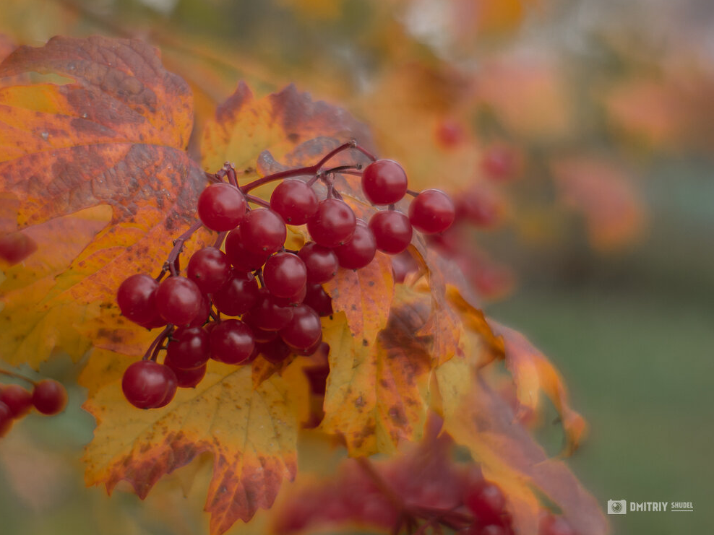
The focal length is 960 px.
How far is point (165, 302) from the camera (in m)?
0.149
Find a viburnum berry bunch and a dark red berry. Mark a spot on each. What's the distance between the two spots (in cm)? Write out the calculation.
Viburnum berry bunch: at (263, 271), depth ≈ 15.7 cm
Dark red berry: at (149, 384), depth ≈ 15.7 cm
Gap in the image plane ≈ 2.6 cm
Depth gap = 15.7 − 15.7 = 0.0 cm
Total distance = √(gap in the image plane² + depth gap²) = √(2.6² + 0.0²) = 2.6 cm
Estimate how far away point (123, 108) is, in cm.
16.5
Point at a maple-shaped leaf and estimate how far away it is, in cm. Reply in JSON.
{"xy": [73, 177], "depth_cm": 15.8}
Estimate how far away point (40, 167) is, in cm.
15.8
